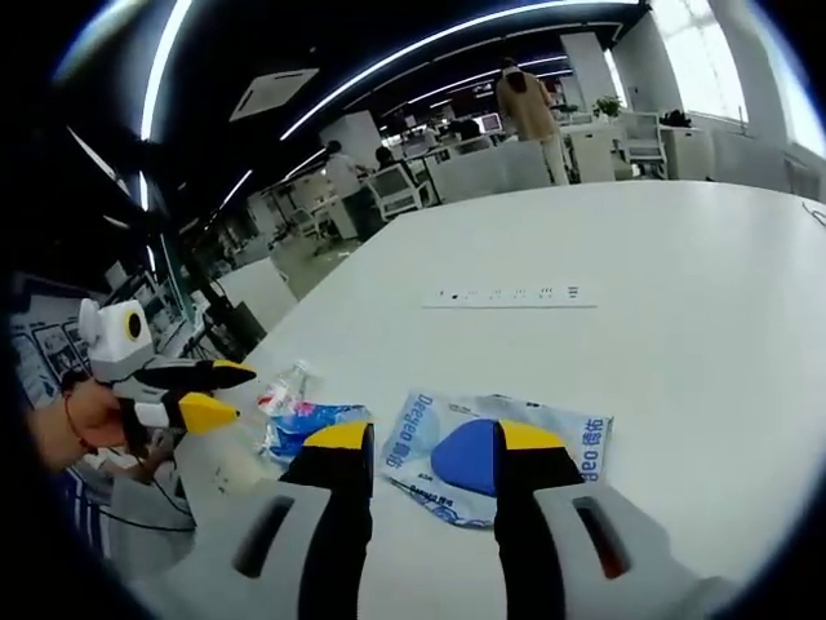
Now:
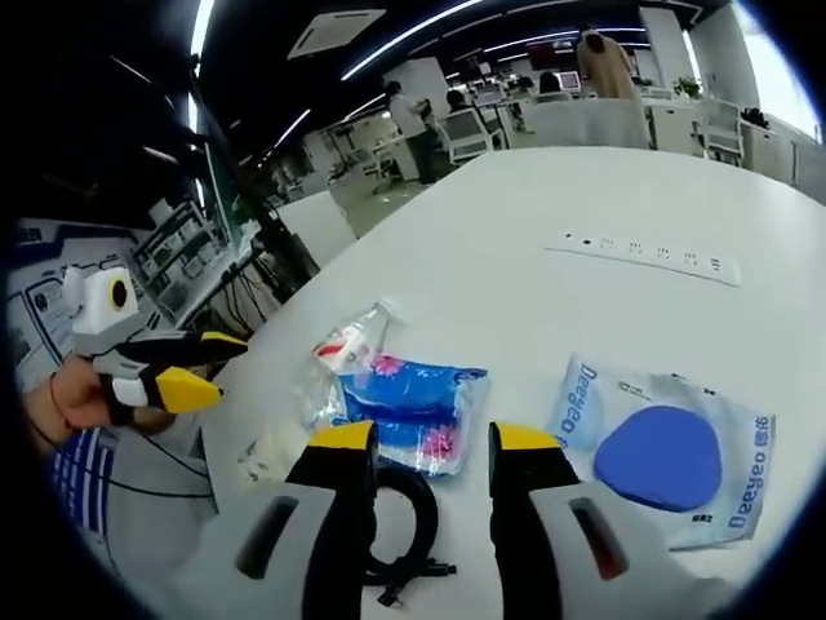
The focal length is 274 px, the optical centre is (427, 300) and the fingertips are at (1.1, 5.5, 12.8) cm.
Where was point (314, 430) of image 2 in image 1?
[261, 458]
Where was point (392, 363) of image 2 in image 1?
[308, 407]
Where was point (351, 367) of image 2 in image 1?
[280, 411]
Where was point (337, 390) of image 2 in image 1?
[272, 427]
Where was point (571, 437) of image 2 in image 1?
[411, 444]
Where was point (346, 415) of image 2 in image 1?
[279, 443]
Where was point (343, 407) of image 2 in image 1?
[277, 438]
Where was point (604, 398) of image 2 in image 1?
[439, 417]
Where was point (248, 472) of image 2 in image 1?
[218, 488]
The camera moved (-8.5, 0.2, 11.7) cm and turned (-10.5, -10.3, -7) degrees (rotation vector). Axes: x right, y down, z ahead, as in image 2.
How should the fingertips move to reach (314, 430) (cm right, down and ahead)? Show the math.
Same point in image 1: (261, 458)
Lens distortion: too large to triangulate
Depth by eye ~ 26.1 cm
Right of the camera ~ -12.6 cm
Down from the camera ~ 14.6 cm
Offset = (right, down, depth) - fingertips = (-12.6, 14.6, 26.1) - (1.1, 5.5, 12.8) = (-13.7, 9.1, 13.3) cm
Is that point where the fingertips would close? no
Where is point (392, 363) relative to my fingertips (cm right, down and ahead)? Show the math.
Same point in image 1: (308, 407)
Lens distortion: too large to triangulate
Depth by eye ~ 28.5 cm
Right of the camera ~ -3.7 cm
Down from the camera ~ 6.8 cm
Offset = (right, down, depth) - fingertips = (-3.7, 6.8, 28.5) - (1.1, 5.5, 12.8) = (-4.8, 1.3, 15.7) cm
Is that point where the fingertips would close? no
